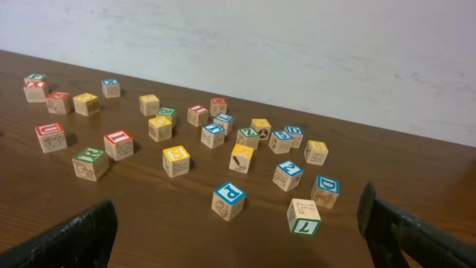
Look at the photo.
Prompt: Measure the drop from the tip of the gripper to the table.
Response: The drop is 170mm.

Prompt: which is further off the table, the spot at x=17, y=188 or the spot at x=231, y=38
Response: The spot at x=231, y=38 is higher.

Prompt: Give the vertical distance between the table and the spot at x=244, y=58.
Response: Its height is 102mm.

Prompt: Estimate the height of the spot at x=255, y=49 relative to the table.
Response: Its height is 128mm.

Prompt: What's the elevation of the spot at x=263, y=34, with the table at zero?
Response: It's 164mm up.

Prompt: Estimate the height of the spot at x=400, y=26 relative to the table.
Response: Its height is 232mm.

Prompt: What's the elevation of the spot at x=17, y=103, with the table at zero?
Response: It's 0mm up.

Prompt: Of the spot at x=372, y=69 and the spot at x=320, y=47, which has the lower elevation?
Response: The spot at x=372, y=69 is lower.

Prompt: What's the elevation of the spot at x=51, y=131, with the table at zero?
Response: It's 31mm up.

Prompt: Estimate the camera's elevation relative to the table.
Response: It's 248mm up.

